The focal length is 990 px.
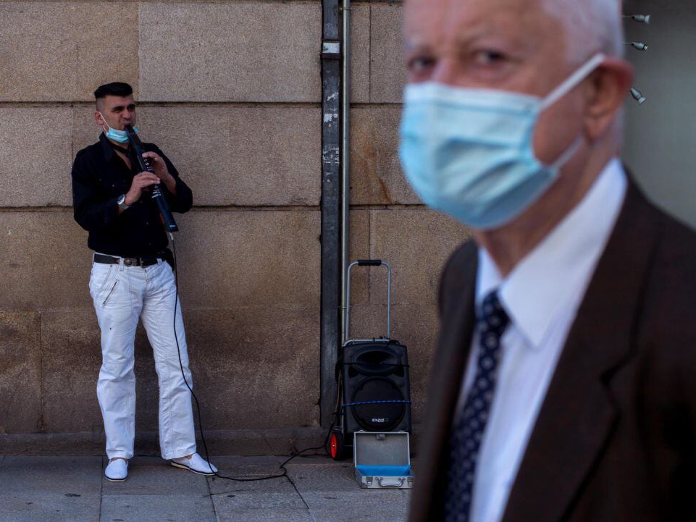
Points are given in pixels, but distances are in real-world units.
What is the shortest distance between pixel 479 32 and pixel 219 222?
18.7 feet

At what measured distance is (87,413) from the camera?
6.91 metres

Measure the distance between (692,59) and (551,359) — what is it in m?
6.81

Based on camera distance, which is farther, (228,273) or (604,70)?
(228,273)

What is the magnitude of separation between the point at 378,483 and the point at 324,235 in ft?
5.90

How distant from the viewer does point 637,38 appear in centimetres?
745

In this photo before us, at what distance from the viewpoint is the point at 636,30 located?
747 cm

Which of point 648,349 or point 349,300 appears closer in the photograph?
point 648,349

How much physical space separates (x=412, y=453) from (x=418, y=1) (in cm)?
585

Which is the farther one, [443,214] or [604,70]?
[443,214]

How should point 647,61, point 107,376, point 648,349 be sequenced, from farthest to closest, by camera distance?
point 647,61 → point 107,376 → point 648,349

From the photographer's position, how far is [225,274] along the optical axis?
699 centimetres

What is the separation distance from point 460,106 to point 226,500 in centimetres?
491

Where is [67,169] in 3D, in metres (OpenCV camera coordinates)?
(-1.93, -0.63, 6.80)

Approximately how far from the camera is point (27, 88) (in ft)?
22.1

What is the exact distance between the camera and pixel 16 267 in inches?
268

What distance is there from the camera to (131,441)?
637cm

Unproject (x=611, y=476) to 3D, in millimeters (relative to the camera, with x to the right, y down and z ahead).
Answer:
(331, 270, 1244)

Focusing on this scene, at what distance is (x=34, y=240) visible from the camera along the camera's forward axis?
6.81 metres

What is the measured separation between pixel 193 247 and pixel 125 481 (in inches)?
65.8

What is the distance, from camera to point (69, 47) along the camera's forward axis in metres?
6.75

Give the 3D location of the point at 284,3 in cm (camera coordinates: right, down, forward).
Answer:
(-44, -180, 692)

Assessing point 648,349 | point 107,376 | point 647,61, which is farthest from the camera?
point 647,61
